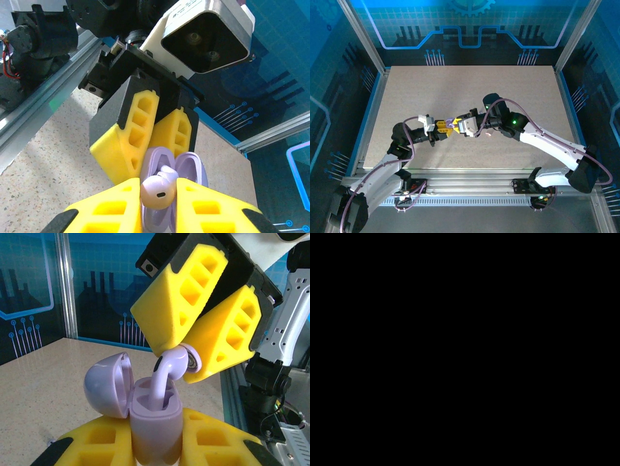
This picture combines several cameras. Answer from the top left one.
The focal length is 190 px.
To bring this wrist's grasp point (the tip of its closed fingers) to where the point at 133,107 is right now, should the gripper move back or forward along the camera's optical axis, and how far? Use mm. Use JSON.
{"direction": "forward", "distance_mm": 24}

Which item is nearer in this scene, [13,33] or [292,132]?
[13,33]

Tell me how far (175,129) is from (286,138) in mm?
776

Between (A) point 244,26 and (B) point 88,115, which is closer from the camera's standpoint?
(A) point 244,26

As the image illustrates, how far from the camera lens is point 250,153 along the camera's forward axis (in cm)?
82.5

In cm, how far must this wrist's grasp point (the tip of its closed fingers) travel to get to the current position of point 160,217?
2.2

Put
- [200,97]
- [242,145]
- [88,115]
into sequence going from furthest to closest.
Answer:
[242,145] → [88,115] → [200,97]

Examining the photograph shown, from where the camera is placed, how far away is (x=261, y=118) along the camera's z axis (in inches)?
29.22

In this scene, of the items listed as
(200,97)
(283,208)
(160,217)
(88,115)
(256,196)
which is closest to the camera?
(160,217)

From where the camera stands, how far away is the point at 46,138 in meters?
0.34

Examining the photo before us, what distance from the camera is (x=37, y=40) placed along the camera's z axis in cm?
28.2

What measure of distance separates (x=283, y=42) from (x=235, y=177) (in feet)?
1.49

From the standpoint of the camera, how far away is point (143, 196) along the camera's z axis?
8.2cm

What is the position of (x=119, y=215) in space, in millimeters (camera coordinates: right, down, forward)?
(-11, 31, 60)

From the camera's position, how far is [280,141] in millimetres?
745

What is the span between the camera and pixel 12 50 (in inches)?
12.76

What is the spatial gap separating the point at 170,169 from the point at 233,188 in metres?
0.62

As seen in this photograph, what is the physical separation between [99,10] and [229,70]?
1.750ft

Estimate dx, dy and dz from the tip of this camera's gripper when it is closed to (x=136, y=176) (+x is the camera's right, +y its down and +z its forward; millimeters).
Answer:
(-12, -2, 15)

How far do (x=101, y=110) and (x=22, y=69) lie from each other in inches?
11.76

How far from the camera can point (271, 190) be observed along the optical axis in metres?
0.66

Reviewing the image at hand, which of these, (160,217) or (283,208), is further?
(283,208)

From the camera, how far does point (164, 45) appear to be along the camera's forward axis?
0.396ft

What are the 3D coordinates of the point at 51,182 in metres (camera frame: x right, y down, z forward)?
(-0.173, 0.106, 0.310)

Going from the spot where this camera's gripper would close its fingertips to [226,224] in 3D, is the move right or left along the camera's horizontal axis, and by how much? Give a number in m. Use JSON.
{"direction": "right", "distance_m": 0.020}

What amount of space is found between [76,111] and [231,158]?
22.62 inches

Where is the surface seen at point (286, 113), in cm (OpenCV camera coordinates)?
(49.3, -1.7, 70.5)
